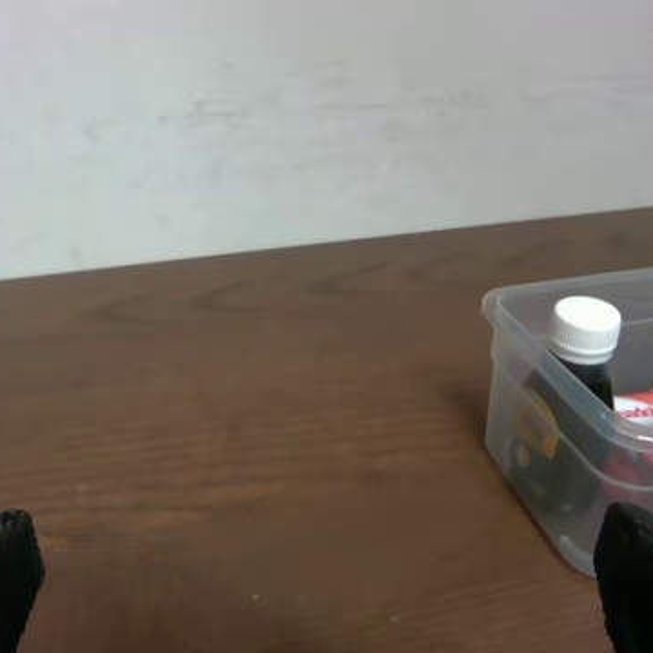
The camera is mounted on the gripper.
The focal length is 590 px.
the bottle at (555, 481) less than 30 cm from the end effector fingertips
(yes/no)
Yes.
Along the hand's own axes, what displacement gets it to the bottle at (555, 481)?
Right by 12.3 cm / down by 12.0 cm / forward by 15.2 cm.
